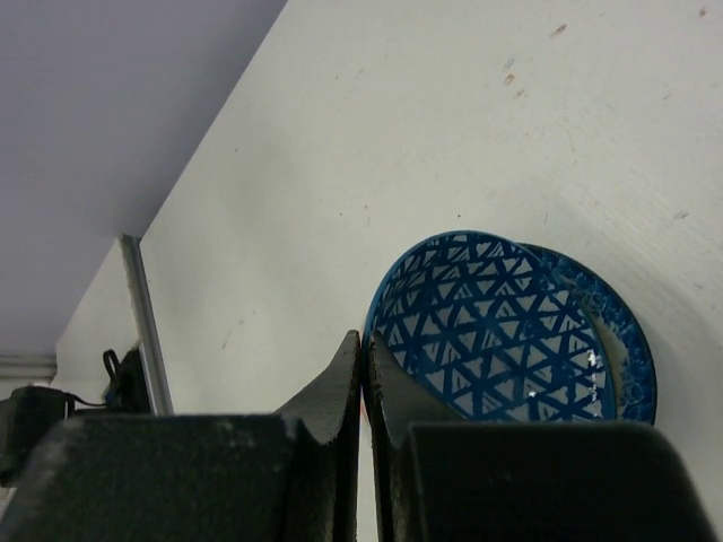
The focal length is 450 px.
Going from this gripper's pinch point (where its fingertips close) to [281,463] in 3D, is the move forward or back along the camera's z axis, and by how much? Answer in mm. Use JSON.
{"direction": "back", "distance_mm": 115}

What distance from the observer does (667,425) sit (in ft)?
0.637

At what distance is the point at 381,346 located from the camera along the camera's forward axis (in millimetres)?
127

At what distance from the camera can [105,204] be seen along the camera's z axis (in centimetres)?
60.5

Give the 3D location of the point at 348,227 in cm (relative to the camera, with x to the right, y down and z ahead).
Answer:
(-1.7, -4.0, 35.0)

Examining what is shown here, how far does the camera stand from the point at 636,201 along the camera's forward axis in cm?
21.8

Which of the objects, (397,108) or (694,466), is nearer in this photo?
(694,466)

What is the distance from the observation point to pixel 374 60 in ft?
1.196

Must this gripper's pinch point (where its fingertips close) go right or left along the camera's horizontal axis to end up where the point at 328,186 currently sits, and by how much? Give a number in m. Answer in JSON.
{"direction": "left", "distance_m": 0.034}

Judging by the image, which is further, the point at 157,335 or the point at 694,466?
the point at 157,335

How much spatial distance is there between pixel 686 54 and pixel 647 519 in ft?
0.858

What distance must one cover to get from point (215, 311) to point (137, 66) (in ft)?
0.970

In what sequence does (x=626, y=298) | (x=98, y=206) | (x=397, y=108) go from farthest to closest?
(x=98, y=206)
(x=397, y=108)
(x=626, y=298)

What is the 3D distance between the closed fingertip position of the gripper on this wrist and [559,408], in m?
0.109

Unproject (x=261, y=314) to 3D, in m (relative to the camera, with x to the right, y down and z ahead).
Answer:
(-0.099, 0.033, 0.405)

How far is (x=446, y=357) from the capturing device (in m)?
0.193

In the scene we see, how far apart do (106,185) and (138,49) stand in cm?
18.9

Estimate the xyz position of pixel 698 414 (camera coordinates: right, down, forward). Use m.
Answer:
(0.140, 0.059, 0.188)

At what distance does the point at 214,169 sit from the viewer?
1.693ft

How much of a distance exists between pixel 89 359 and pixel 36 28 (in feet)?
1.435

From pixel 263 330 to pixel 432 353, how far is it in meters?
0.242

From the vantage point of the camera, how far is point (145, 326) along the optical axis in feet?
1.829

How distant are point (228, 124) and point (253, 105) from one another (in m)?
0.049

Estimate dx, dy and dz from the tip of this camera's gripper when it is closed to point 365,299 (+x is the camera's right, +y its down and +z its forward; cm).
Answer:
(-0.2, -0.2, 17.5)

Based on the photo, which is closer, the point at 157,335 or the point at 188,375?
the point at 188,375

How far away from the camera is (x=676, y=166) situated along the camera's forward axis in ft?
0.686

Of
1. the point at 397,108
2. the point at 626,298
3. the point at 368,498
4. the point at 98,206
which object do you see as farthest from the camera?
the point at 98,206
